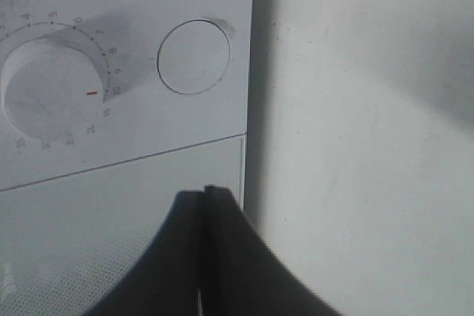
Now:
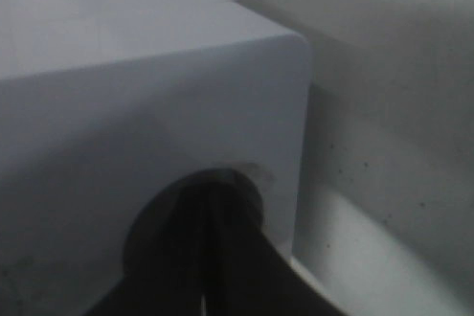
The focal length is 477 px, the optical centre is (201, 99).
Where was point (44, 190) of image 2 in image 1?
[122, 16]
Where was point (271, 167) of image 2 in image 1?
[233, 23]
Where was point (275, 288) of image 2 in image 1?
on the gripper
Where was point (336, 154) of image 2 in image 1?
[276, 28]
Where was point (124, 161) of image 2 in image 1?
[158, 8]
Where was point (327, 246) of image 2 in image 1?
[273, 86]
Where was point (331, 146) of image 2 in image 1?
[274, 24]
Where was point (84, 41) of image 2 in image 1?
out of view
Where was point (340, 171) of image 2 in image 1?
[278, 38]
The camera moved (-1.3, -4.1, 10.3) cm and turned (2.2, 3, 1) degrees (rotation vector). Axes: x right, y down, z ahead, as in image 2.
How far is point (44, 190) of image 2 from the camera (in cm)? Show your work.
In image 1: (122, 16)
Lens distortion: small
Without the rotation = (122, 16) rotated by (-2.2, -3, -1) degrees = (95, 36)
Disparity in y = 36 - 190 = -154 px
Pixels from centre = 36 - 99 = -63 px
Depth = (focal length * move down - pixels from centre * move ahead) / disparity = (477 * (-4.1) - (-63) * 10.3) / (-154) = (-1955.7 - (-648.9)) / (-154) = -1306.8 / (-154) = 8.5 cm
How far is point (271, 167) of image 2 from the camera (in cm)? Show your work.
In image 1: (233, 23)
Lens distortion: small
Without the rotation = (233, 23) rotated by (-2.2, -3, -1) degrees = (207, 41)
Disparity in y = 41 - 167 = -126 px
Pixels from centre = 41 - 99 = -58 px
Depth = (focal length * move down - pixels from centre * move ahead) / disparity = (477 * (-4.1) - (-58) * 10.3) / (-126) = (-1955.7 - (-597.4)) / (-126) = -1358.3 / (-126) = 10.8 cm
